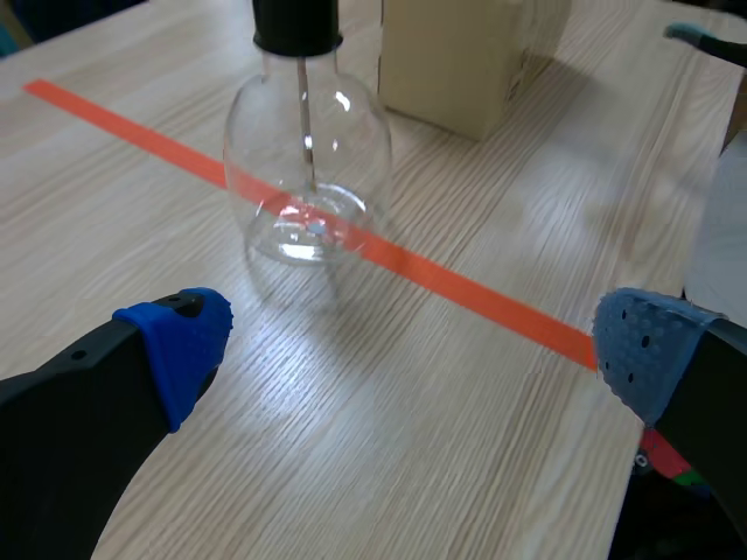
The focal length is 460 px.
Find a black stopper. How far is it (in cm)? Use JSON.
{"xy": [292, 28], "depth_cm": 18.9}
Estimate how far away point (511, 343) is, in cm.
24.4
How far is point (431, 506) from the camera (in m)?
0.193
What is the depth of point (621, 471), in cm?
20.3
